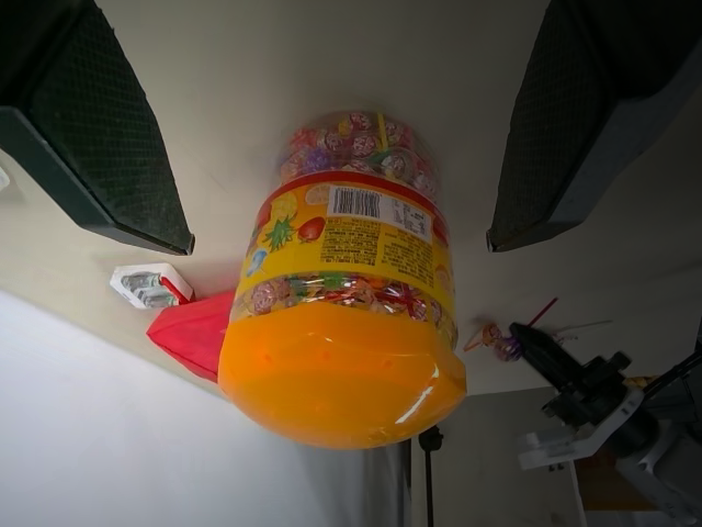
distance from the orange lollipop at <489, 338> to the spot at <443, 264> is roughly 0.317 m
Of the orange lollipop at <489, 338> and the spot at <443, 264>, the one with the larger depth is the orange lollipop at <489, 338>.
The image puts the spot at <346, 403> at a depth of 0.219 m.
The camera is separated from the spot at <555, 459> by 0.374 m.
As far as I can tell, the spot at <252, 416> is 0.252 m from the camera.
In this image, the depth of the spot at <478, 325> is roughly 0.556 m.
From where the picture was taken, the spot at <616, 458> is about 0.382 m away.
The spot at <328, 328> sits 0.208 m from the camera.
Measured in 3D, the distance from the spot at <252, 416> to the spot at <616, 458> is 0.328 m.
